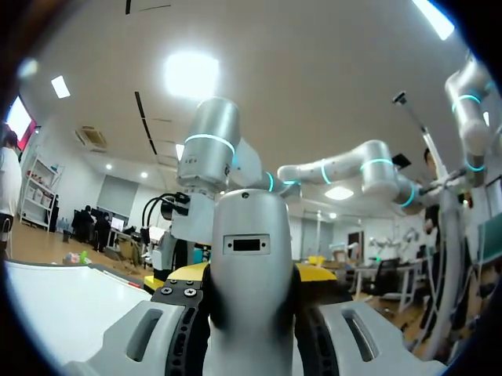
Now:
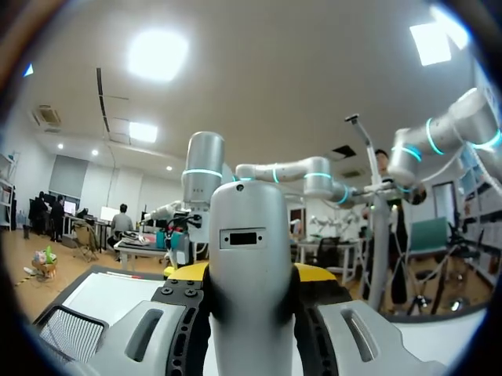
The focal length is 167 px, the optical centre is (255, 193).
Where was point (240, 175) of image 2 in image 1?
[283, 178]
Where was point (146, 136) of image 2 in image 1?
hidden
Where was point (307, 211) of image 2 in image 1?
[365, 234]
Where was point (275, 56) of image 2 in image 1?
[308, 60]
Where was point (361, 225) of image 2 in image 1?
[420, 243]
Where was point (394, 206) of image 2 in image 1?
[465, 202]
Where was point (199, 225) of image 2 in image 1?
[186, 212]
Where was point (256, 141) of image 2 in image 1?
[307, 159]
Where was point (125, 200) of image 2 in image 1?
hidden
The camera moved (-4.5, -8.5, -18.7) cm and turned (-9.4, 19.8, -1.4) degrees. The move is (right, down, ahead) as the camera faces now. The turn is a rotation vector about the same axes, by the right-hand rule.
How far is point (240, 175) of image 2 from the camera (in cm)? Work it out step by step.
Same point in image 1: (283, 178)
Lens distortion: small
Without the rotation = (283, 178) rotated by (9.4, -19.8, 1.4) degrees = (225, 149)
Shift in y = 149 − 175 = -26 px
Pixels from centre = 149 − 193 = -44 px
Depth = (focal length × move down − pixels from centre × move ahead) / shift = (167 × (-8.5) − (-44) × (-18.7)) / (-26) = (-1419.5 − 822.8) / (-26) = -2242.3 / (-26) = 86.2 cm
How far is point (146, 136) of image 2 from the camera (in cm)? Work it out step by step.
Same point in image 1: hidden, so can't triangulate
Estimated depth ≈ 267.9 cm
